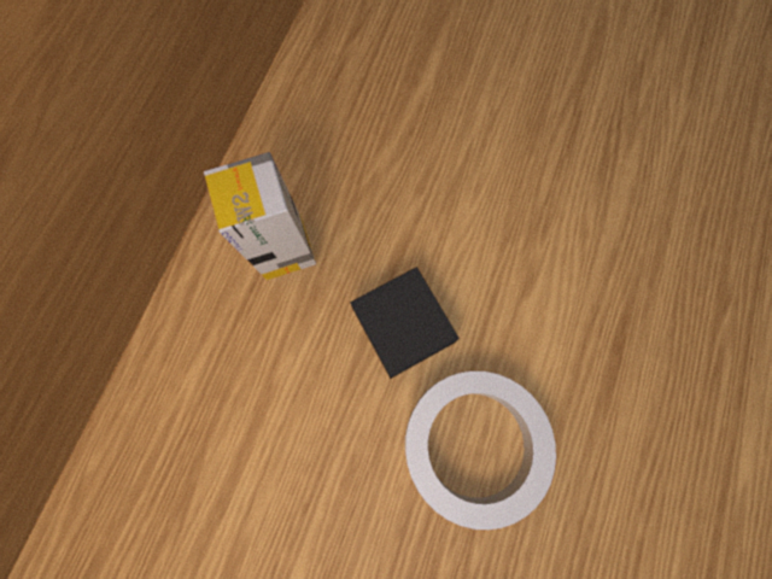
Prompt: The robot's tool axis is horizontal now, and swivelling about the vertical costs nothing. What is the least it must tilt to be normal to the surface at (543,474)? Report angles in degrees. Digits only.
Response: 90

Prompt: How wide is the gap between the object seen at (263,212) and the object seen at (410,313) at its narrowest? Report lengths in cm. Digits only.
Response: 5.1

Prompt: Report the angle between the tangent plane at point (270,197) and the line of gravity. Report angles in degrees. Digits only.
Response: 90

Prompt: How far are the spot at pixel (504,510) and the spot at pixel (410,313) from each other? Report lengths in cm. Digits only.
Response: 15.3

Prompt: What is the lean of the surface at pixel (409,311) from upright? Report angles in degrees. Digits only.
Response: 90

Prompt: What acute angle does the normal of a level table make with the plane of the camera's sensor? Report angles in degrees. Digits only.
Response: 75

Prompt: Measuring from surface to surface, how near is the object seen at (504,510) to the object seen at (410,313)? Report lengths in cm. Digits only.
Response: 2.1

